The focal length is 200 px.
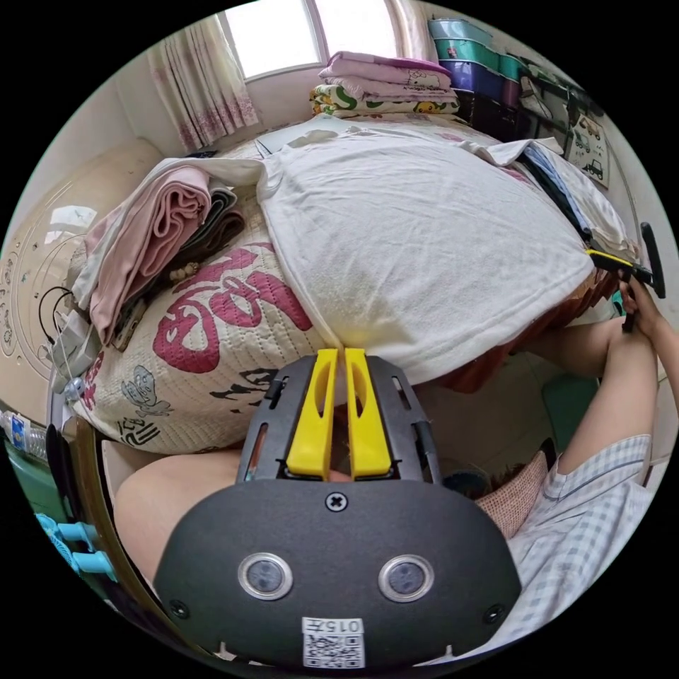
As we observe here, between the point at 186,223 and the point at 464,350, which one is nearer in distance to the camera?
the point at 464,350

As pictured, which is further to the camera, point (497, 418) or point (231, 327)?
point (497, 418)

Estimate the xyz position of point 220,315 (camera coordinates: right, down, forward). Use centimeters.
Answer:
(-15.5, -3.9, 22.8)

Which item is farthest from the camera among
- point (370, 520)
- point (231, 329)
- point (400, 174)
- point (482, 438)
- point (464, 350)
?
point (482, 438)

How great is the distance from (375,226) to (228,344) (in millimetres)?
242

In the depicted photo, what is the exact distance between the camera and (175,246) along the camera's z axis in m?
0.251

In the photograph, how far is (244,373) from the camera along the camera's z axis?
228 mm

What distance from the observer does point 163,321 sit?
223 millimetres

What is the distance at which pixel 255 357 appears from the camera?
217 millimetres

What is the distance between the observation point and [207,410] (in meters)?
0.259

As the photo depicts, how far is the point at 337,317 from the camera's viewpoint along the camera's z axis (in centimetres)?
21.3

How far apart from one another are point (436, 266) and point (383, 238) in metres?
0.076

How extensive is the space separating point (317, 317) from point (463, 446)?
78.6 centimetres

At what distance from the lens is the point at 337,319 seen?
0.699 ft

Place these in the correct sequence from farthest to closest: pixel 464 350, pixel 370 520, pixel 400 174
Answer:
pixel 400 174 → pixel 464 350 → pixel 370 520

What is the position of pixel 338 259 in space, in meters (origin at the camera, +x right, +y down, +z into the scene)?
(-0.002, -0.103, 0.228)

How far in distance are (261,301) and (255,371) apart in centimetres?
8.5

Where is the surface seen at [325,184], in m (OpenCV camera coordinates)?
(-0.028, -0.308, 0.308)

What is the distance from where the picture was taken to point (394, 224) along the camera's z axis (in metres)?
0.240

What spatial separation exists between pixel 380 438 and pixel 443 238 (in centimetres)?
26.4

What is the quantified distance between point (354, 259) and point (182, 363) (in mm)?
251

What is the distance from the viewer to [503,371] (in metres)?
0.707

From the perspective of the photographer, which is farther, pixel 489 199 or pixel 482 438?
pixel 482 438
